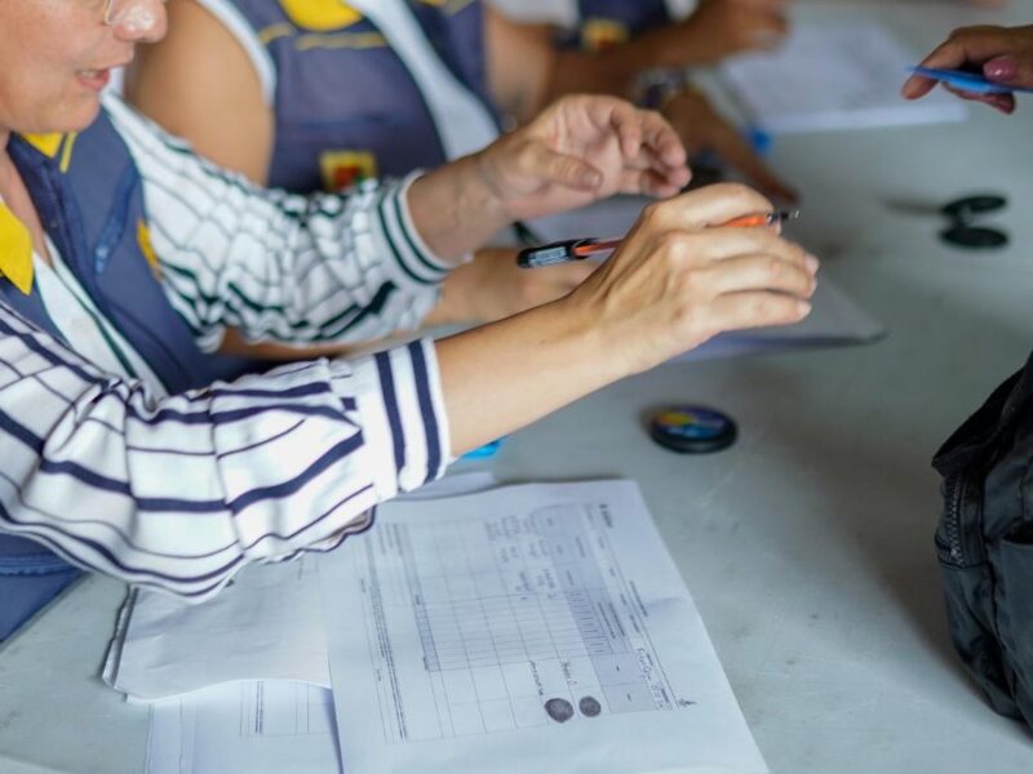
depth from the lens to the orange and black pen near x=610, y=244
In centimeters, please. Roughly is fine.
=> 95 cm.
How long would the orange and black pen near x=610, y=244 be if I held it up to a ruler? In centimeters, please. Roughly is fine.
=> 14 cm.
